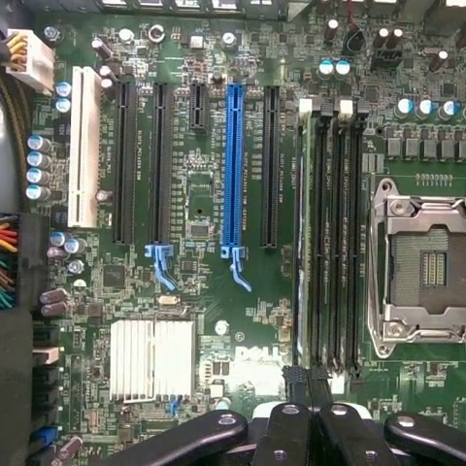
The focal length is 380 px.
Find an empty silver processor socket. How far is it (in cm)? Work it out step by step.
Position in the image: (434, 262)
Edges: (437, 197), (437, 342)
Size in pixels = 342 - 197 = 145 px
Real size: about 8.2 cm
Depth = focal length * real size / size in pixels = 380 * 8.2 / 145 = 21.5 cm
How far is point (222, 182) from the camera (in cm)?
21.8
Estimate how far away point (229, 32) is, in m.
0.22
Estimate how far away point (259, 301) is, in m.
0.22
